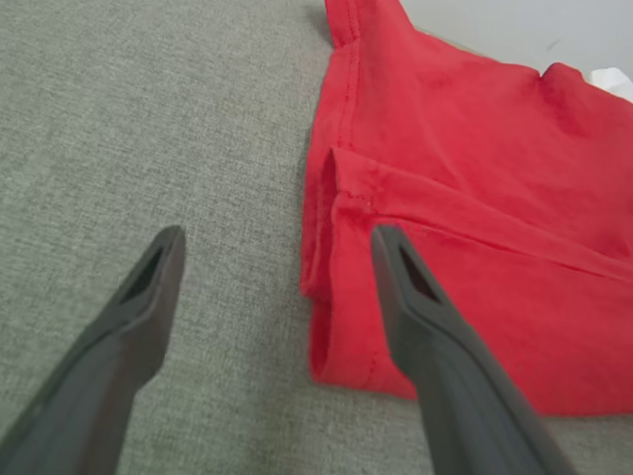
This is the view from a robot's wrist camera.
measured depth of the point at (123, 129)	154 mm
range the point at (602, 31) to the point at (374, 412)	587 mm
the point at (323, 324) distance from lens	133 mm
